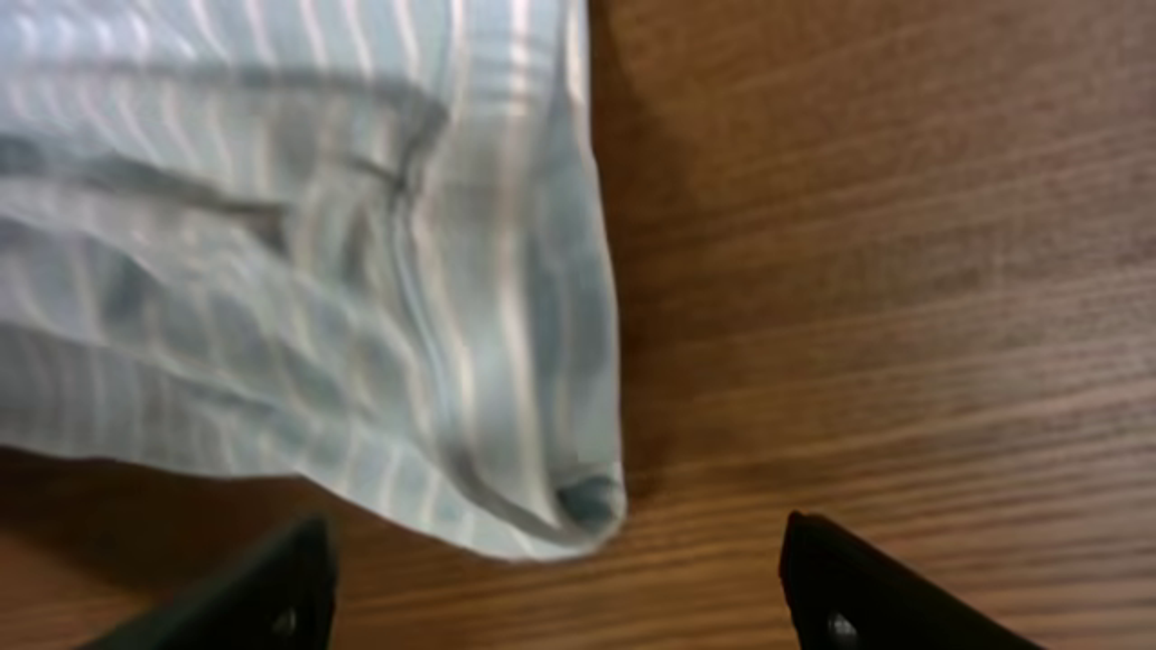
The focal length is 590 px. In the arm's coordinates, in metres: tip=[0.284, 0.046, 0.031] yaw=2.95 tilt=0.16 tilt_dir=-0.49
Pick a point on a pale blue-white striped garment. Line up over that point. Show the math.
Pale blue-white striped garment: pixel (307, 289)
Where the gripper would land: (600, 411)
Gap right in the image: about -0.069 m
Gap up in the image: about 0.024 m
Image right, in the arm's axes = (cos(yaw), sin(yaw)) = (cos(2.95), sin(2.95)) = (-0.982, 0.190)
Image up, in the arm's axes = (-sin(yaw), cos(yaw)) = (-0.190, -0.982)
Move = gap right * image right + gap up * image up = -0.069 * (-0.982, 0.190) + 0.024 * (-0.190, -0.982) = (0.063, -0.037) m
New position = tip + move = (0.284, 0.046) + (0.063, -0.037) = (0.347, 0.009) m
Length of the move = sqrt(0.063^2 + (-0.037)^2) = 0.073 m
Lined up to begin with (within 0.02 m)? 0.073 >= 0.02, so no
